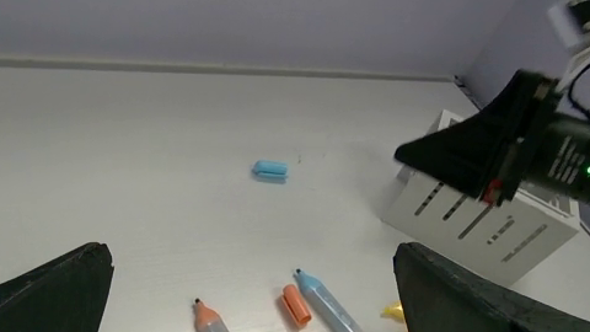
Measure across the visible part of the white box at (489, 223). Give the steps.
Real size: about 19.1 cm
Endpoints: (399, 190), (556, 248)
Size in pixels = sqrt((556 - 399)^2 + (248 - 190)^2) = 167 px
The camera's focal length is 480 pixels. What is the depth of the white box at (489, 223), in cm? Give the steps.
Distance = focal length * real size / size in pixels = 480 * 19.1 / 167 = 54.9 cm
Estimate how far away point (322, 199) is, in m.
0.624
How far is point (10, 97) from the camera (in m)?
0.574
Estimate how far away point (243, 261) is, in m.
0.522
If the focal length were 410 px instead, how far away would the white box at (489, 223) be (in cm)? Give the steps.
Distance = focal length * real size / size in pixels = 410 * 19.1 / 167 = 46.9 cm
